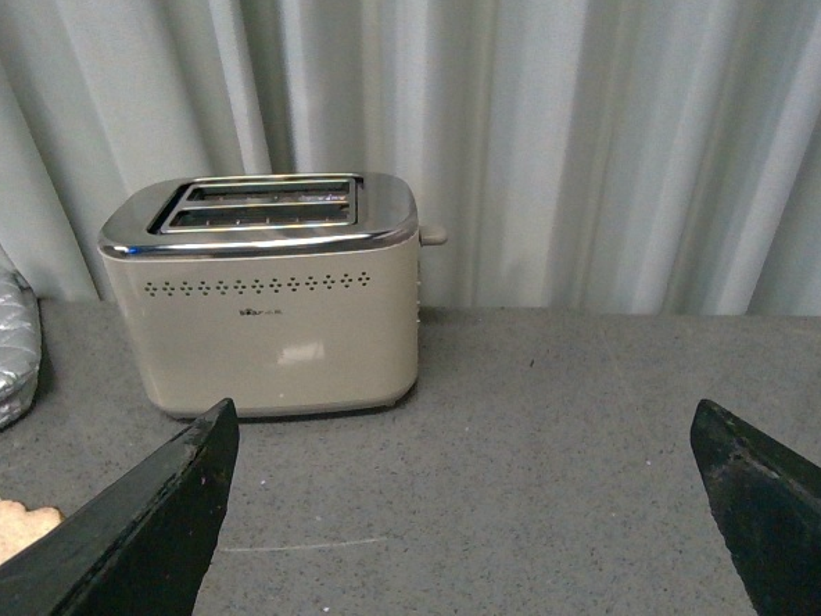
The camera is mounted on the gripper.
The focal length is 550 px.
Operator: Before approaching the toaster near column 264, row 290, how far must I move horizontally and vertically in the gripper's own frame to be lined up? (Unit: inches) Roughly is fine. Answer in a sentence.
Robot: Move the gripper 5 inches to the left and 6 inches down.
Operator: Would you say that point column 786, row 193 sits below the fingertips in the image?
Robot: No.
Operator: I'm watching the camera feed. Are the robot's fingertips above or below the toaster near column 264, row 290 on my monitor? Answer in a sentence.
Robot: The robot's fingertips appear below the toaster near column 264, row 290 in the camera image.
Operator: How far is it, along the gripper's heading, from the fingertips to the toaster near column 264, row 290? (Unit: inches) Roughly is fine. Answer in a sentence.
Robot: To be level with the toaster near column 264, row 290, the gripper must still advance 11 inches.
